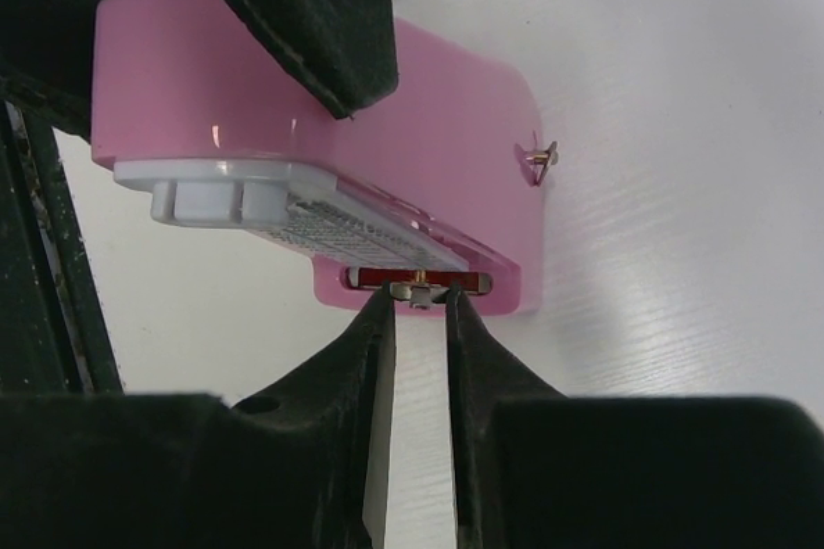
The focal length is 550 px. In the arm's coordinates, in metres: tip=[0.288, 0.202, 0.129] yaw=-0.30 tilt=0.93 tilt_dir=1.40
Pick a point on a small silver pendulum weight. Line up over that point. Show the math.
Small silver pendulum weight: at (416, 291)
Where the gripper would land: (473, 283)
Offset right in the picture ≈ -0.010 m
Offset up in the picture ≈ 0.000 m
Picture right, in the arm's axes = (cos(yaw), sin(yaw)) = (cos(-0.30), sin(-0.30)) = (0.955, -0.296)
Picture up, in the arm's axes = (-sin(yaw), cos(yaw)) = (0.296, 0.955)
Move = offset right · picture right + offset up · picture up = -0.010 · (0.955, -0.296) + 0.000 · (0.296, 0.955) = (-0.010, 0.003) m
Goal = tip + move = (0.288, 0.202) + (-0.010, 0.003) = (0.278, 0.205) m
Distance to move = √((-0.010)² + 0.003²) = 0.010 m
Lined up already (within 0.02 m)? 0.010 < 0.02, so yes
